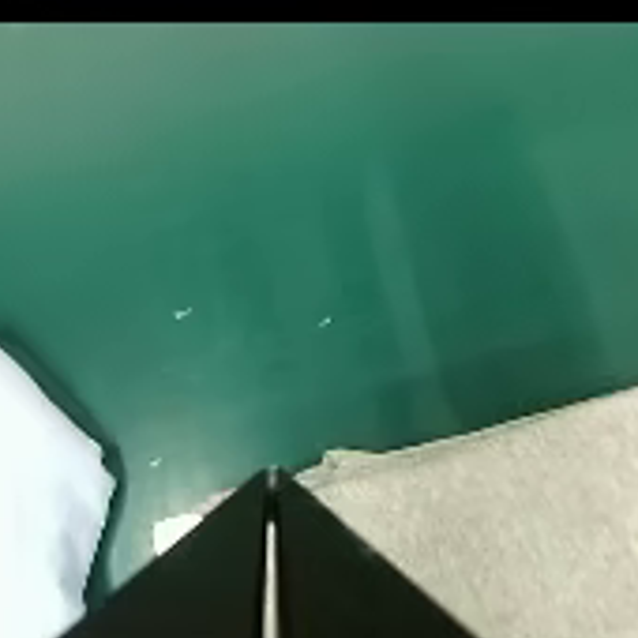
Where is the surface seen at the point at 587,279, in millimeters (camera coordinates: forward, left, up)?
(479, -140, 21)

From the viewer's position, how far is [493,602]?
0.426 meters

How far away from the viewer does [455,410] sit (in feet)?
1.518

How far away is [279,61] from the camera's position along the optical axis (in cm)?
52.7

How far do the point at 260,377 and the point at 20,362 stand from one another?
0.428ft

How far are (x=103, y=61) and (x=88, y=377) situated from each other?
7.45 inches

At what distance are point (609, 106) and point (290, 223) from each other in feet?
0.616

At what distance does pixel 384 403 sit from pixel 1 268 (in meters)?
0.224

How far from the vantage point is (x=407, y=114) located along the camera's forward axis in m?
0.514

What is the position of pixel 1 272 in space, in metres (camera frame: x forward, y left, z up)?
(0.495, 0.176, 0.026)

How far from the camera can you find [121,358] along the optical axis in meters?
0.479

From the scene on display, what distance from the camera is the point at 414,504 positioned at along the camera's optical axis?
441mm

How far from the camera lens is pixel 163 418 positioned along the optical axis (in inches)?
18.45

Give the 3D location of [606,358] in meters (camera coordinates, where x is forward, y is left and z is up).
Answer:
(0.468, -0.147, -0.020)

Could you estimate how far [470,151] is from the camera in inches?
19.89

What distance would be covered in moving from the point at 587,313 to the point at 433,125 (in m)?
0.135

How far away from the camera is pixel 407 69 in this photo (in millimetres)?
523

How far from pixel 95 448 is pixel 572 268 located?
26.6 centimetres
